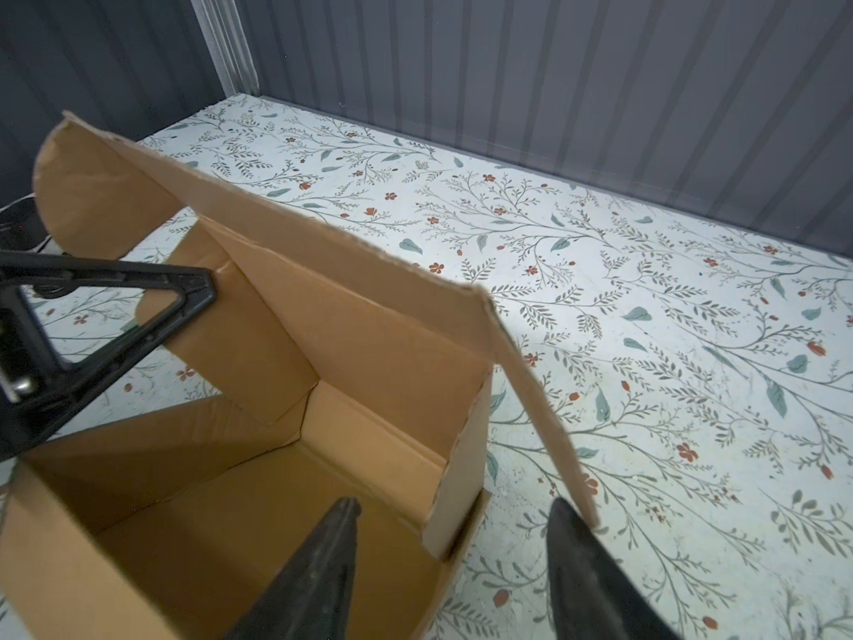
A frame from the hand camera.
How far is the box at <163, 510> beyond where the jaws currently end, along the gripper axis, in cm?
5.9
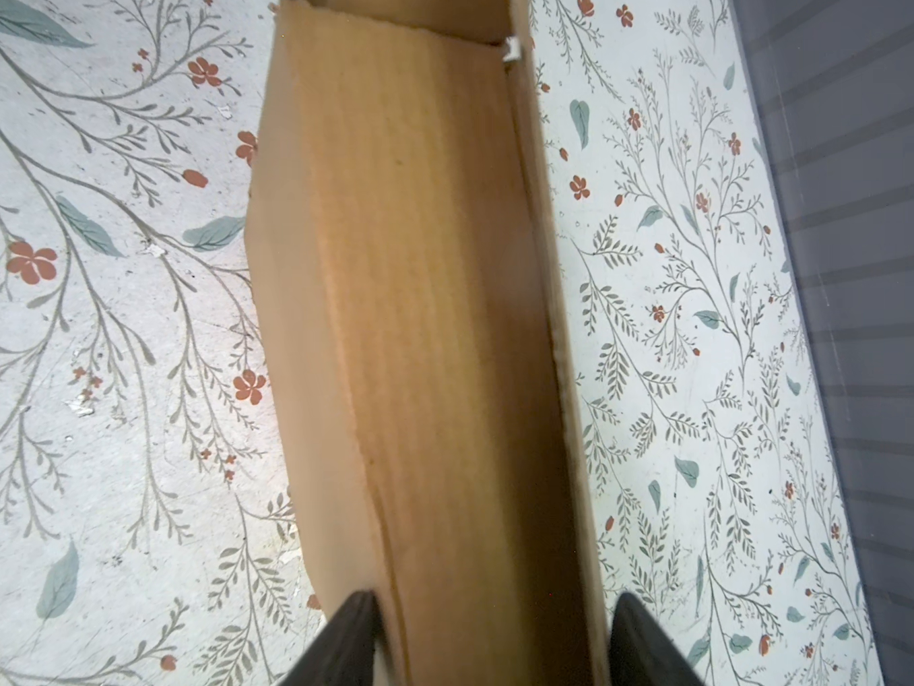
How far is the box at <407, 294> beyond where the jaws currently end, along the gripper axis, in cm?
2.4
